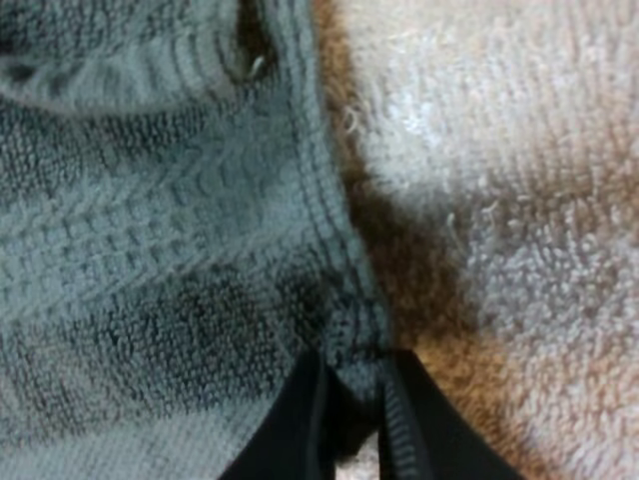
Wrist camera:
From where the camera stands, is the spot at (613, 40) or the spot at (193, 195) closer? The spot at (613, 40).
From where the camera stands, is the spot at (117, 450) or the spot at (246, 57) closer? The spot at (246, 57).
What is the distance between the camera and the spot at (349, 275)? Approximately 11.8 cm.
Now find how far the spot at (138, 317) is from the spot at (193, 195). Approximately 2.9 cm.
